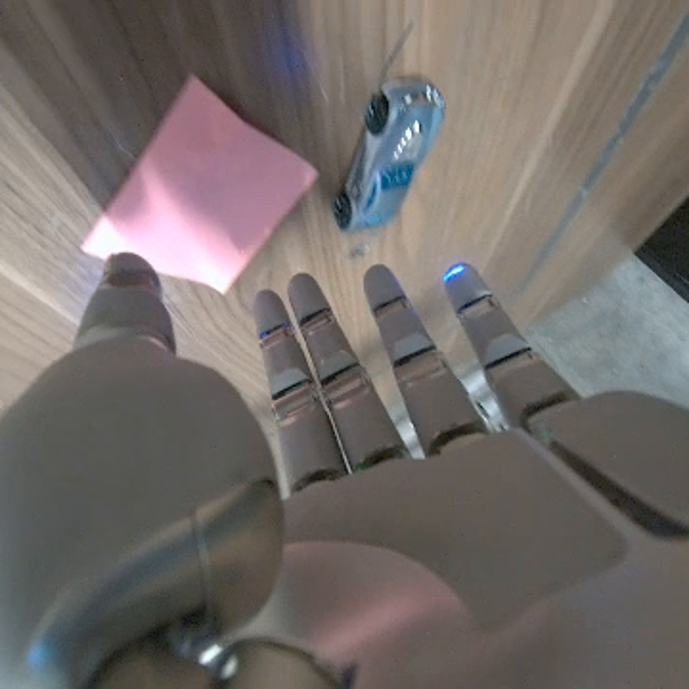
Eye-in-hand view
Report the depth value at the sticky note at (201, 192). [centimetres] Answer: Looks like 18 centimetres.
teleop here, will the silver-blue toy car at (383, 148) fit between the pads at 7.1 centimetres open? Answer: Yes.
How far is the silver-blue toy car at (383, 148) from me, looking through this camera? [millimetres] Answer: About 184 millimetres.
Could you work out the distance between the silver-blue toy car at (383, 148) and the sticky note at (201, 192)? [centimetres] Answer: I'd say 8 centimetres.
